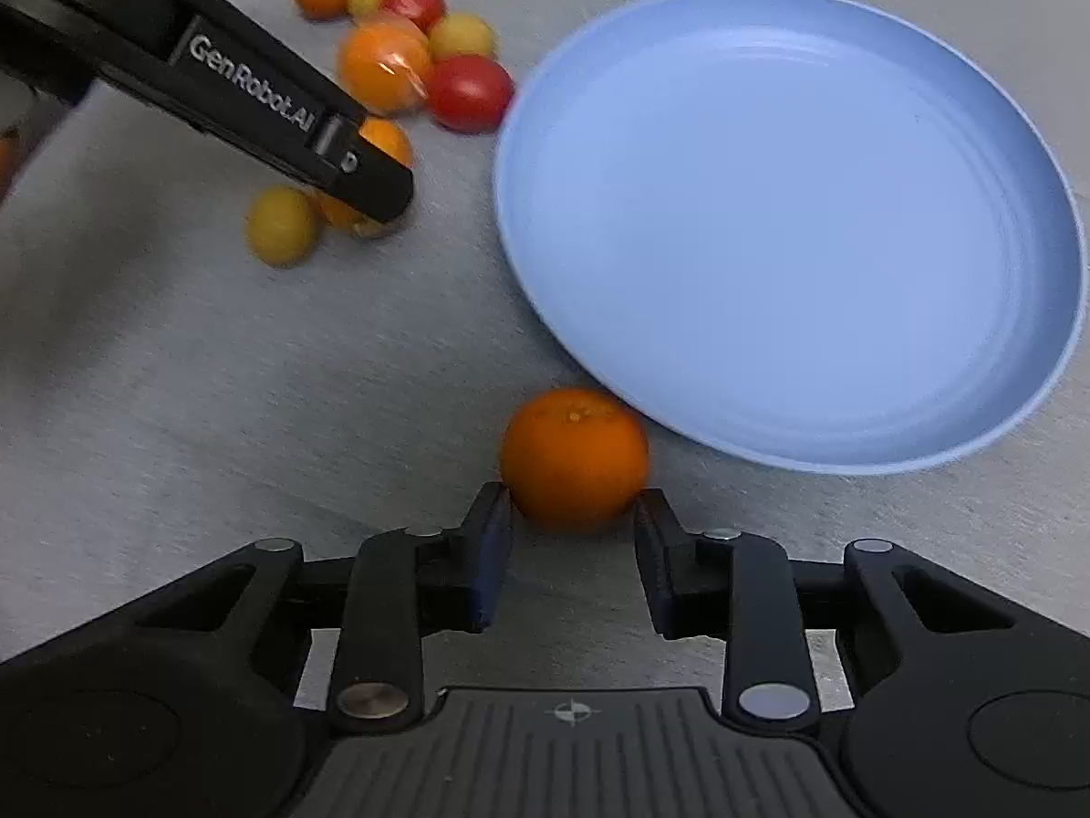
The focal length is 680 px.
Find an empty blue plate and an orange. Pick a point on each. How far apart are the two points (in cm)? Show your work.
Empty blue plate: at (1037, 389), depth ≈ 16.0 cm
Orange: at (576, 458), depth ≈ 13.5 cm
Offset in the image plane ≈ 13.0 cm
Depth offset = 16.0 - 13.5 = 2.5 cm
Distance = sqrt(offset in the image plane^2 + depth offset^2) = sqrt(13.0^2 + 2.5^2) = 13.2 cm
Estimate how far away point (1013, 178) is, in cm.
21.4
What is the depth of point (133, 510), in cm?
19.1
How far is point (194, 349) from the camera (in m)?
0.217
